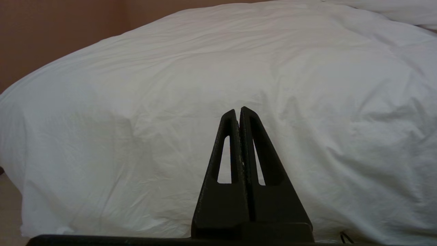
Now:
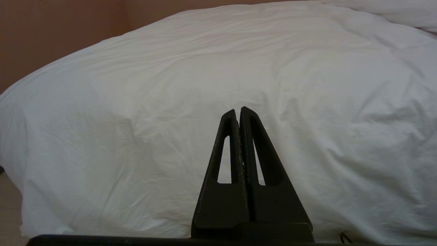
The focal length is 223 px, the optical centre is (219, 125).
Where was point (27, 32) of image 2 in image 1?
[26, 32]
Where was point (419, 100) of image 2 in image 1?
[419, 99]
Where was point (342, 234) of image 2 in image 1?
[342, 233]
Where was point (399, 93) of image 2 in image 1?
[399, 91]
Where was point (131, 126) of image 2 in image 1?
[131, 126]
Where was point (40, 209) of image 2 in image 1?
[40, 210]
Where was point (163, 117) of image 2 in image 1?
[162, 116]
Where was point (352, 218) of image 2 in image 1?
[352, 217]
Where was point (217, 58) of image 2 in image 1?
[216, 57]
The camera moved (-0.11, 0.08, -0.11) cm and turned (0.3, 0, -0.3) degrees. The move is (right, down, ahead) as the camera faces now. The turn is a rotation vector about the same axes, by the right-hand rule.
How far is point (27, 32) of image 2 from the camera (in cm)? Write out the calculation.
Same point in image 1: (26, 32)
Lens distortion: small
With the camera's turn undone = (26, 32) rotated by (-0.3, 0, 0.3) degrees = (27, 32)
Parallax in x = 27 - 27 = 0 px, too small to triangulate
Depth ≈ 134.4 cm
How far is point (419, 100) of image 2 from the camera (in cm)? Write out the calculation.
Same point in image 1: (419, 99)
Lens distortion: small
With the camera's turn undone = (419, 99) rotated by (-0.3, 0, 0.3) degrees = (419, 101)
Parallax in y = 101 - 100 = 1 px, too small to triangulate
Depth ≈ 42.2 cm
